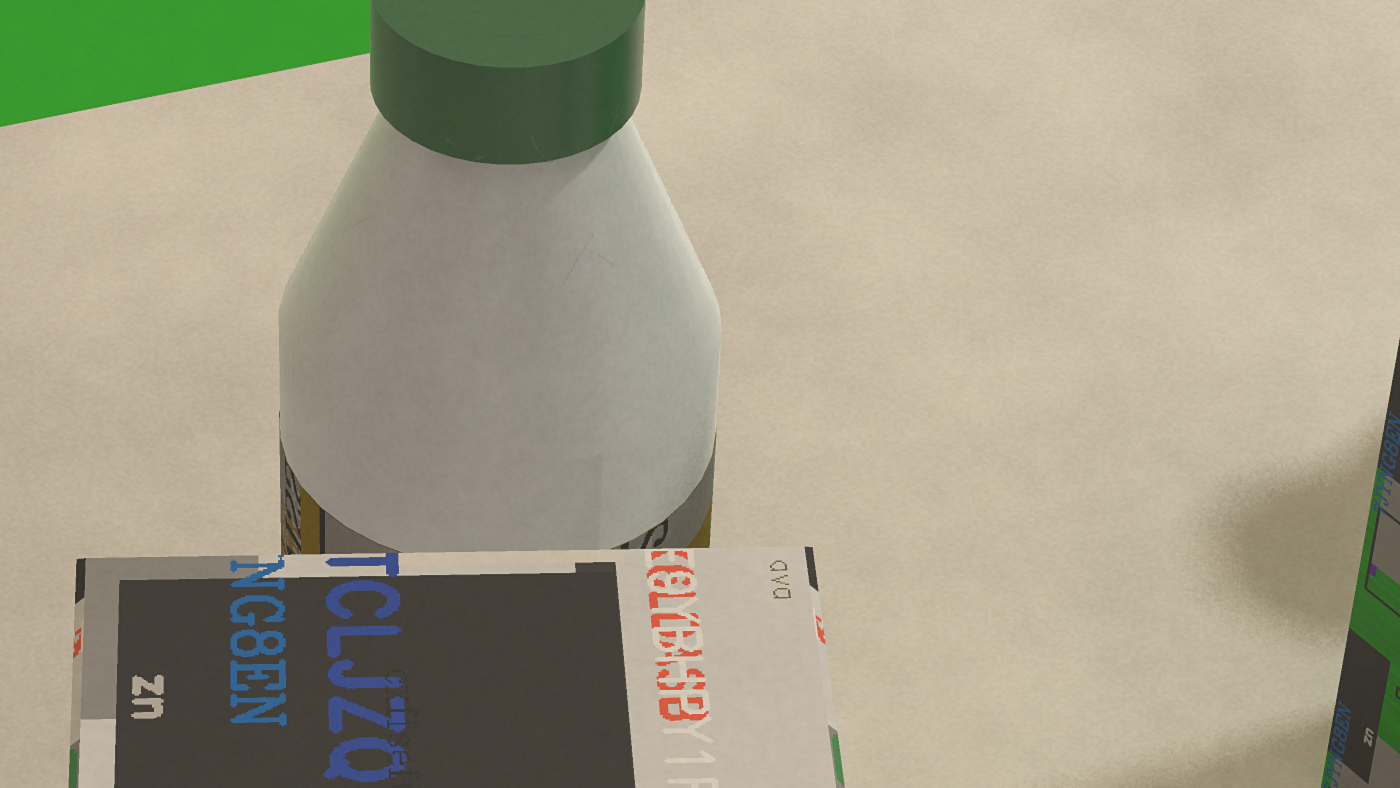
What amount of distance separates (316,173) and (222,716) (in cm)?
38.3

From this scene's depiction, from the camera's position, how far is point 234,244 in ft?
2.449

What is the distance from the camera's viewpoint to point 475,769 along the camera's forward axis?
0.380 m

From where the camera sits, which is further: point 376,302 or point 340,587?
point 376,302

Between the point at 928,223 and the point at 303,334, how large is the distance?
21.8 cm

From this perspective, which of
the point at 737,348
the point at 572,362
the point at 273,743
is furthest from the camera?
the point at 737,348

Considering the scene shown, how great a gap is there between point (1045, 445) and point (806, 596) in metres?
0.325

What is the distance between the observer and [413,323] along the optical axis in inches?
21.42

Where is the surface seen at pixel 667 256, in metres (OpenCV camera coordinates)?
(-0.004, -0.015, 0.553)

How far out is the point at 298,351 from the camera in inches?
21.94

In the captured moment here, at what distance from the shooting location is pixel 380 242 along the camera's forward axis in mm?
545

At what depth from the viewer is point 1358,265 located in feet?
2.476

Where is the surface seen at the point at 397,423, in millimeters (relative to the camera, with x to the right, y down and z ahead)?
(-34, 3, 548)

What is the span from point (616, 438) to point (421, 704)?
0.166 m

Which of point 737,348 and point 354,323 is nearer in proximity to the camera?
point 354,323

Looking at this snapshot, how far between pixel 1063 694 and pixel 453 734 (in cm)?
30.4

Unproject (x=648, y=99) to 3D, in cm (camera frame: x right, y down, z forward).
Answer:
(-0.8, -4.6, 77.9)

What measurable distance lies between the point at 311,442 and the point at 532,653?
17.2cm

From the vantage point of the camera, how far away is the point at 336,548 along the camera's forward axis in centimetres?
56.5

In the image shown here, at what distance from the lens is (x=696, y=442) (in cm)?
56.4

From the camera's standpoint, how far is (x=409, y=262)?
0.543 metres

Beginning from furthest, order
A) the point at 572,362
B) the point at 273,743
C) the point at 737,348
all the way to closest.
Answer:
the point at 737,348 > the point at 572,362 > the point at 273,743
